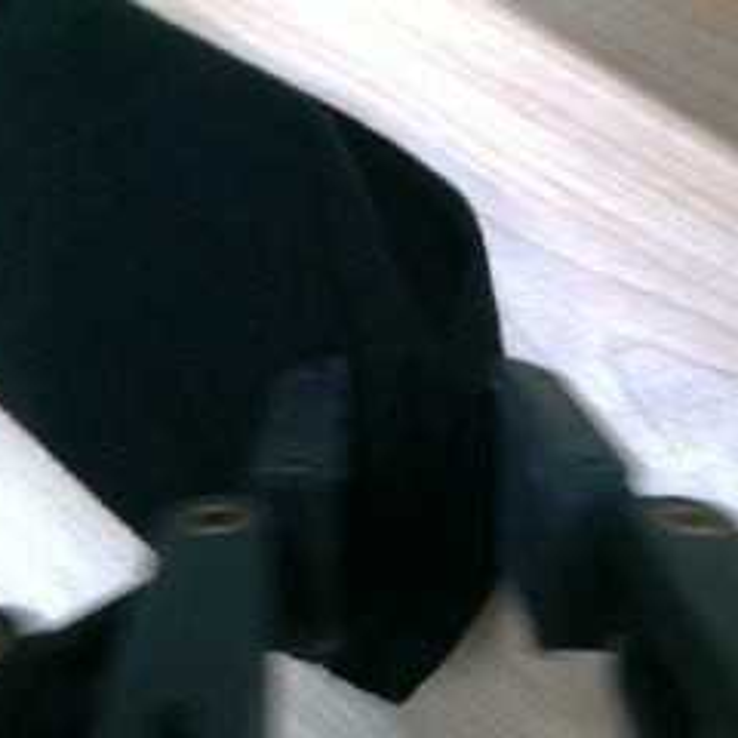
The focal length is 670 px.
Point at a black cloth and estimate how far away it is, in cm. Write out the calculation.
Position in the image: (149, 235)
Endpoints: (31, 431), (279, 83)
Size in pixels = √((279 − 31)² + (431 − 83)²) = 427 px
Real size ≈ 8.0 cm
Distance from the camera = focal length × real size ÷ size in pixels = 670 × 8.0 ÷ 427 = 12.6 cm
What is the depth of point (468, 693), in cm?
10.4
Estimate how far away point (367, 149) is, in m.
0.117
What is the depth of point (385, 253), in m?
0.111
